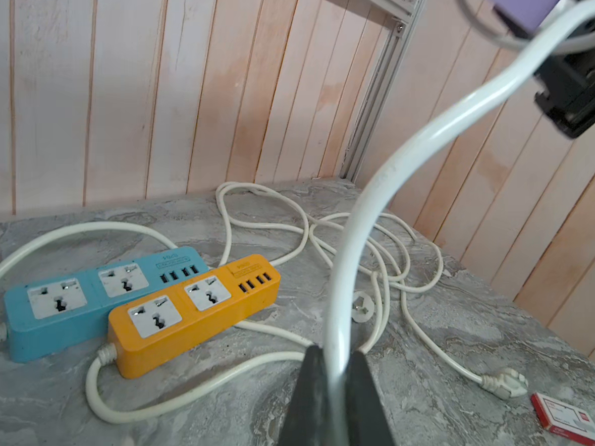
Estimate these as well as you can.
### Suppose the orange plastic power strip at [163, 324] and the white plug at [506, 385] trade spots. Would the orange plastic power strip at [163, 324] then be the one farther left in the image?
no

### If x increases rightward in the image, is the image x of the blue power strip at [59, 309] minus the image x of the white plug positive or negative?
negative

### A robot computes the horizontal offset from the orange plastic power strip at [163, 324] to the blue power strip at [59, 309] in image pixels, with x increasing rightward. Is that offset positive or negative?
negative

